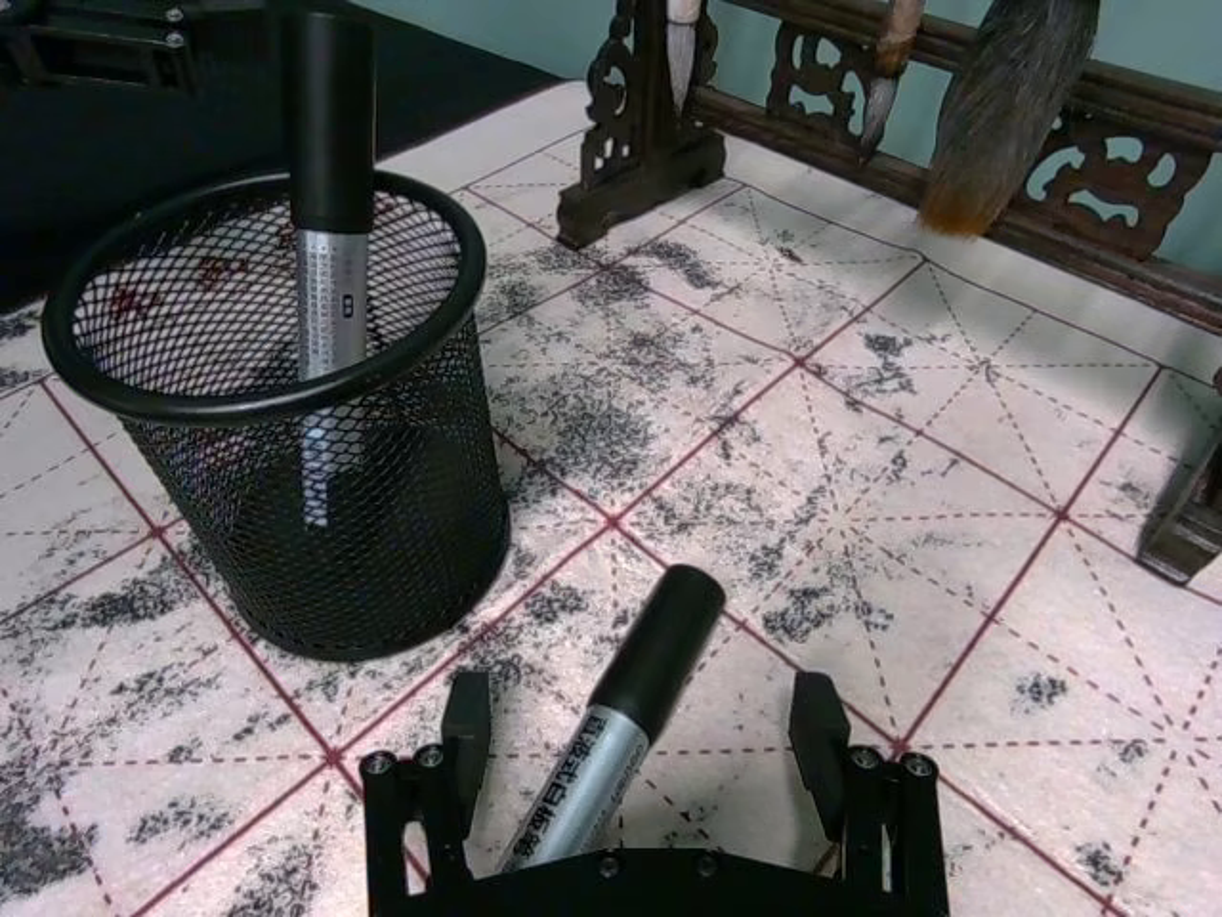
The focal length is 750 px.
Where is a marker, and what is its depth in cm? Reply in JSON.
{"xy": [634, 698], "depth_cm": 17.7}
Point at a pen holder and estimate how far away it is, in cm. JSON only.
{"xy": [172, 323], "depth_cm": 18.4}
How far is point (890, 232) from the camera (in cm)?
34.1
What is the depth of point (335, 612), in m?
0.183
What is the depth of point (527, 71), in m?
0.469
